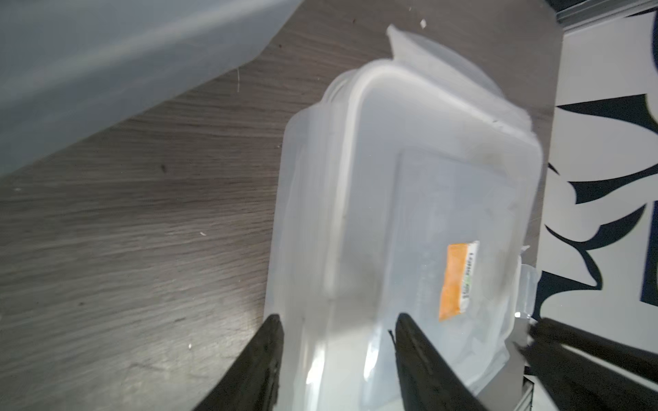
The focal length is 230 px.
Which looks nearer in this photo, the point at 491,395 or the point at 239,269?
the point at 239,269

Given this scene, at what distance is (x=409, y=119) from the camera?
0.360 feet

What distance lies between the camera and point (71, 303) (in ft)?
0.345

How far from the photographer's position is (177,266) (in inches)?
4.97

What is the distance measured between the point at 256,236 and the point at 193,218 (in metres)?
0.037

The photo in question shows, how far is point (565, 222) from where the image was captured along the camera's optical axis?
47.4 cm

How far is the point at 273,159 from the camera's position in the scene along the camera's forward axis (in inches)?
5.88

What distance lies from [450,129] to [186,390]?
20.6cm

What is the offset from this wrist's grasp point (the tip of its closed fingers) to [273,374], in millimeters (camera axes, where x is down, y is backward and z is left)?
(9, 13, 22)

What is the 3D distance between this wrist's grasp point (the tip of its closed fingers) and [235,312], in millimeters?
83

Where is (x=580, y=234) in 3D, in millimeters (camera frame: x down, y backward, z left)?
(69, -458, -490)

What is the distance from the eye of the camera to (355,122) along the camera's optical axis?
0.088 metres

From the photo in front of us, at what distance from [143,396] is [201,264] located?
0.070m

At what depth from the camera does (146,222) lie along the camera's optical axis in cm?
11.7

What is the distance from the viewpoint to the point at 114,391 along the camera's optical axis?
0.385 ft

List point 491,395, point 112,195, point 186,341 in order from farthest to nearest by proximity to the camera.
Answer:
point 491,395
point 186,341
point 112,195

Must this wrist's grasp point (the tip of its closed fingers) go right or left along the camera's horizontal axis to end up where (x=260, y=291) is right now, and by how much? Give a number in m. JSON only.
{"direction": "left", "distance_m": 0.050}

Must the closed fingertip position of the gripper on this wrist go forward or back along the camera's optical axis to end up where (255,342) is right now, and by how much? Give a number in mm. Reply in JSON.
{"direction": "back", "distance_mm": 19}

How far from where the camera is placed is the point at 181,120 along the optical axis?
12.0 cm

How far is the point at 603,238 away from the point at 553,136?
20.4cm

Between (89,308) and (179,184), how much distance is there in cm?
6.7

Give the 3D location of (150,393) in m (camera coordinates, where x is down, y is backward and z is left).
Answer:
(0.100, -0.126, 0.101)

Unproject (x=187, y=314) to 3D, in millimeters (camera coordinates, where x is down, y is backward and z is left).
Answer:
(63, -132, 84)

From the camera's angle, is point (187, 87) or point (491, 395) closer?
point (187, 87)

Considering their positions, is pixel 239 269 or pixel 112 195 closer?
pixel 112 195

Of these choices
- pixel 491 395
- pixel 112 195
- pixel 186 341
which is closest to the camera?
pixel 112 195

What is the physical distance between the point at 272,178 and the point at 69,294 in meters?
0.107
